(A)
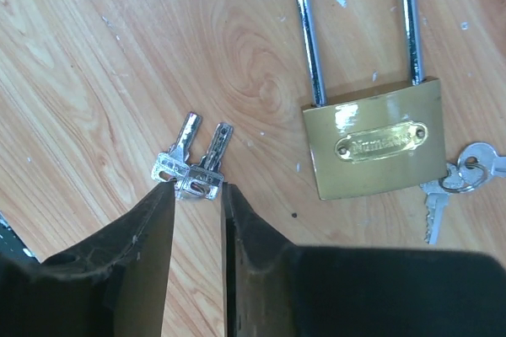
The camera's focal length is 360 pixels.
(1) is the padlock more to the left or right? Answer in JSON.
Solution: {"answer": "right"}
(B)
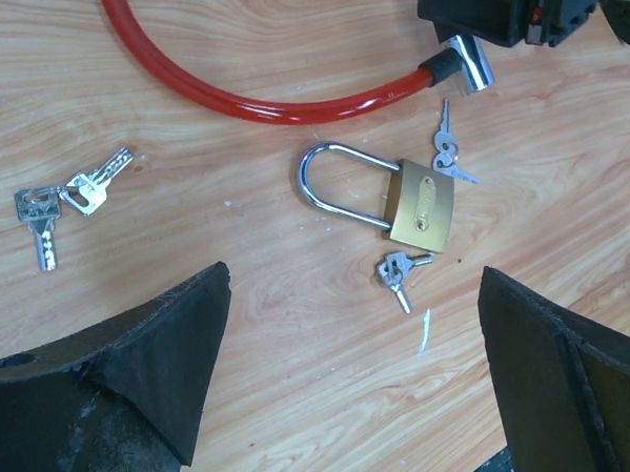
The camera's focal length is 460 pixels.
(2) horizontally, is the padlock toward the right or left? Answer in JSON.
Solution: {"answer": "right"}
